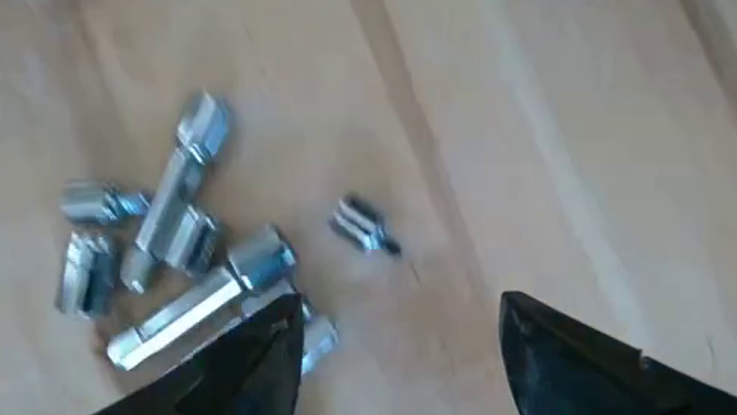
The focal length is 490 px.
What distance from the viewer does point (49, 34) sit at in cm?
18.6

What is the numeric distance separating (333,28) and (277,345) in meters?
0.143

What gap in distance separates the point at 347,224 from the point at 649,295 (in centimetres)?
11.2

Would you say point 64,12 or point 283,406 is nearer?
point 283,406

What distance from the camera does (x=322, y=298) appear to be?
0.174 meters

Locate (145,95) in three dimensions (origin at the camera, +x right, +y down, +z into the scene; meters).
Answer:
(-0.083, -0.042, 0.183)

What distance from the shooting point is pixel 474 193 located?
0.180 metres

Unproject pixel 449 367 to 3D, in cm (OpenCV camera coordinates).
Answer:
(2.8, 5.6, 17.2)

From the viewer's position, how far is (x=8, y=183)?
17.8cm

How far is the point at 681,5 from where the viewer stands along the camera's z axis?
0.192 m

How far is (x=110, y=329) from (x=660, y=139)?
21.2cm

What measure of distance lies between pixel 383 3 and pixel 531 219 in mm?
98

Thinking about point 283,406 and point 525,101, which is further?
point 525,101

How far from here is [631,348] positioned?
7.9 centimetres

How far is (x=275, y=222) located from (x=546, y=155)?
0.334ft

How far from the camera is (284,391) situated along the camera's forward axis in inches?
3.29

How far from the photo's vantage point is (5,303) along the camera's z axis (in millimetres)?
172

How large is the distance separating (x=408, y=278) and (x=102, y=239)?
107 mm

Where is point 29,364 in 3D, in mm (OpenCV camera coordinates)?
(-120, 56, 169)

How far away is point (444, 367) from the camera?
17.2cm
